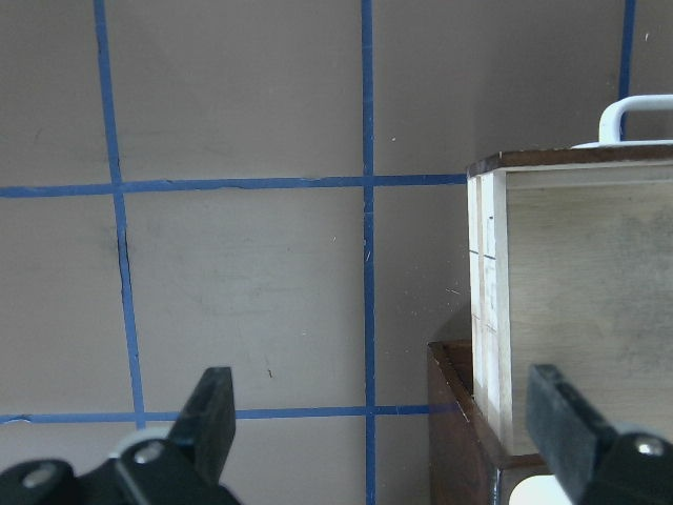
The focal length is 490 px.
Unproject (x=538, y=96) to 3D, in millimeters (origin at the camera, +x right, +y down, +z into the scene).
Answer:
(181, -145, 458)

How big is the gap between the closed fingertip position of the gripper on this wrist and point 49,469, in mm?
94

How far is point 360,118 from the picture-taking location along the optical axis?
45.9 cm

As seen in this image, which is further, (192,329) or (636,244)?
(192,329)

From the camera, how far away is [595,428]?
10.7 centimetres

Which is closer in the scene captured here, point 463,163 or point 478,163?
point 478,163

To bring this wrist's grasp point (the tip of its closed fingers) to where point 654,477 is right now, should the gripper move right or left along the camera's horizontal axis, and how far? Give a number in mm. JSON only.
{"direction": "right", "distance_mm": 44}

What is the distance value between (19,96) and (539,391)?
1.668 feet

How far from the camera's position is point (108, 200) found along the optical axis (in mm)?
469

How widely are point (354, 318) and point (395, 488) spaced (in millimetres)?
195

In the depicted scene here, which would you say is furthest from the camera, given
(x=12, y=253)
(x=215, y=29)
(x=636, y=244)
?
(x=12, y=253)

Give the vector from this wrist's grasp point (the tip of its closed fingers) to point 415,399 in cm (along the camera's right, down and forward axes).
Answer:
(6.2, 11.4, 34.9)

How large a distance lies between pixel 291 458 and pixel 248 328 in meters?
0.148

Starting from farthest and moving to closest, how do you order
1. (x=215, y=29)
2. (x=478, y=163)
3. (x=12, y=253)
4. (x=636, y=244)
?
(x=12, y=253)
(x=215, y=29)
(x=636, y=244)
(x=478, y=163)

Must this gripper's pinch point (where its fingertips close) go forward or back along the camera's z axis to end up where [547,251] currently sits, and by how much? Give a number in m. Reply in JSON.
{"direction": "forward", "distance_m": 0.203}

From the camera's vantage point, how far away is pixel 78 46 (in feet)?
1.457

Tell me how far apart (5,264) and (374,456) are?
1.370ft

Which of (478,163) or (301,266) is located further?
(301,266)

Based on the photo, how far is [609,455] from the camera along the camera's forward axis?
0.095m

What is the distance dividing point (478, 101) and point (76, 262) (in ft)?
1.364

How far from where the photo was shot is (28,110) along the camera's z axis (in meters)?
0.453

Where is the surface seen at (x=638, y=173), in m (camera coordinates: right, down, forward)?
(0.207, -0.055, 0.344)

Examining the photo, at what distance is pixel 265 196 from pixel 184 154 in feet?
0.278

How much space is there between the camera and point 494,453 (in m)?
0.307

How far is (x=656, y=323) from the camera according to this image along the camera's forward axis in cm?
36.6

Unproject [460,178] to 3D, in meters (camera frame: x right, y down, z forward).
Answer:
(0.110, -0.070, 0.470)

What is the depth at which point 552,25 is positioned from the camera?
0.447 m
